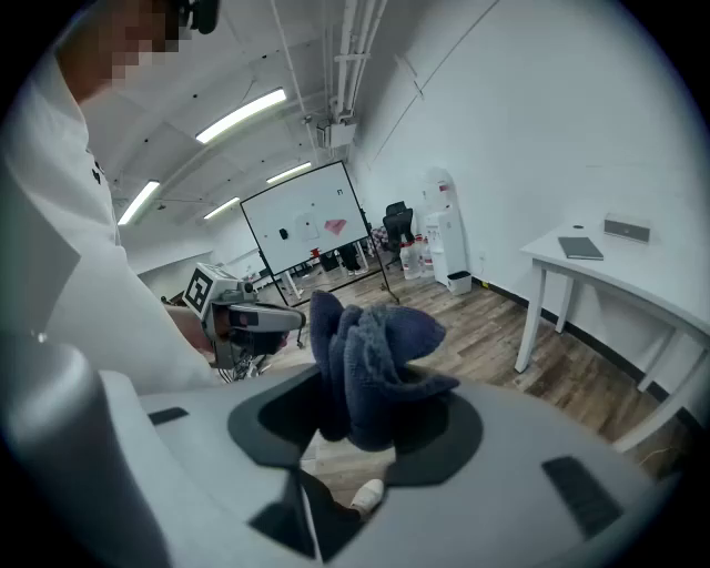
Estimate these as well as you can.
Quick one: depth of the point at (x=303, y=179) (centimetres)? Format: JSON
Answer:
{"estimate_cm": 154.0}
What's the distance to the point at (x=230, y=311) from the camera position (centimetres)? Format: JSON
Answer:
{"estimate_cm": 20.4}
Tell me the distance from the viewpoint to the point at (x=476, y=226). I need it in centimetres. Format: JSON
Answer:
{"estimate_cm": 136.9}
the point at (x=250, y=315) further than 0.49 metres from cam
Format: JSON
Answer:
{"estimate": false}
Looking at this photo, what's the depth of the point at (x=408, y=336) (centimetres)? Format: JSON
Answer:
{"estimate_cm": 8.5}
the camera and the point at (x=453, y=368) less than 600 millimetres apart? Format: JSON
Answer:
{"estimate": false}
